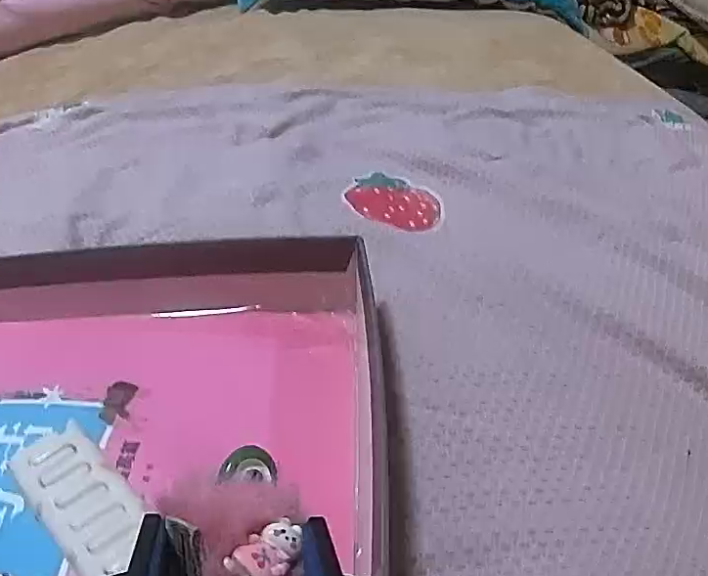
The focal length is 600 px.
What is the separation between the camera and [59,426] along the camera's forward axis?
21.0 centimetres

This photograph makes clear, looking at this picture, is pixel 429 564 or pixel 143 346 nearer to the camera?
pixel 429 564

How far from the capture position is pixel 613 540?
172mm

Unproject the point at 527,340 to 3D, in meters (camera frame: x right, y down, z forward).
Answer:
(0.075, 0.020, 0.250)

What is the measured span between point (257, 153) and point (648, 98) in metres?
0.445

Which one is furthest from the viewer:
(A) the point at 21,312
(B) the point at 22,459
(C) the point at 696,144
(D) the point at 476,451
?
(C) the point at 696,144

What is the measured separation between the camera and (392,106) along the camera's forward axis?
49.8 centimetres

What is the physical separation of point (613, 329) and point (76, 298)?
253 mm

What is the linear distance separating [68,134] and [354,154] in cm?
25.5

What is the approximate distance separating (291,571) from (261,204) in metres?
0.265

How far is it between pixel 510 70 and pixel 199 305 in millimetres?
519

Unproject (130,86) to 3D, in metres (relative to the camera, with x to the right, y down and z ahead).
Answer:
(-0.246, -0.242, 0.637)

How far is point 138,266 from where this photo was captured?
0.872ft

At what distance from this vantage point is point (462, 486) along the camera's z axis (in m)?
0.191

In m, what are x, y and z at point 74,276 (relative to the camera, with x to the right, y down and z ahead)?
(-0.132, -0.009, 0.266)

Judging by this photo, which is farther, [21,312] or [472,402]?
[21,312]

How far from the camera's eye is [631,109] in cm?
52.7

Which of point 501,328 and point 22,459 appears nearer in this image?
point 22,459

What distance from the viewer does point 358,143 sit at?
0.429 meters

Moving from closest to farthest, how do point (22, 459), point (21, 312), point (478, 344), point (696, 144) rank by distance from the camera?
point (22, 459) → point (478, 344) → point (21, 312) → point (696, 144)

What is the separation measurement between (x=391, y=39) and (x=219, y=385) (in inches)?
26.20

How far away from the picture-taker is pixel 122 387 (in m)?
0.232

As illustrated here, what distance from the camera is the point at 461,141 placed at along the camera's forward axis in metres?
0.433
